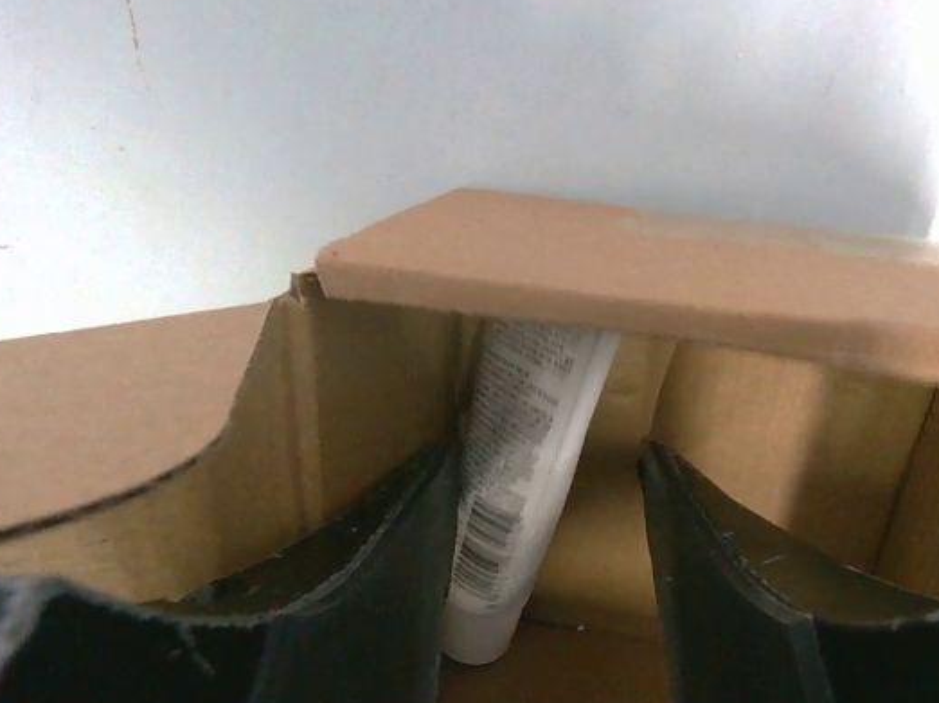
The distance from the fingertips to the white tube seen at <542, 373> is 0.030 m.
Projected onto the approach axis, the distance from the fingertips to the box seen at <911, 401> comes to 0.014 m.
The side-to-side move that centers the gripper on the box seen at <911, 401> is 0.078 m to the right.
